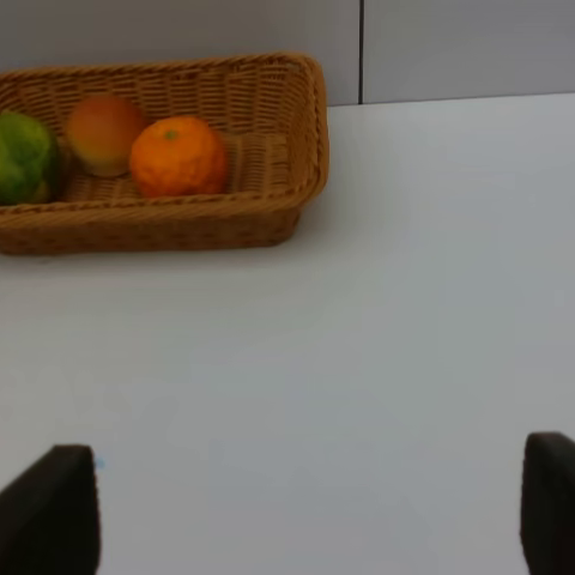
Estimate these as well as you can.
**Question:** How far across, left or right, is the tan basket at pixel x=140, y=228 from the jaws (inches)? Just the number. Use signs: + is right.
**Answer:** -4.2

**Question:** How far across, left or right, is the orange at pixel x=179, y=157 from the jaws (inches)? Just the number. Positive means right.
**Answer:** -3.2

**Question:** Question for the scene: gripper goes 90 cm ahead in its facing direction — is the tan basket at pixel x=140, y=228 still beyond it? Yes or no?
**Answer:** No

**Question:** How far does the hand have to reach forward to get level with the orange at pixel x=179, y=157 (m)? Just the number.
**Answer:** 0.434

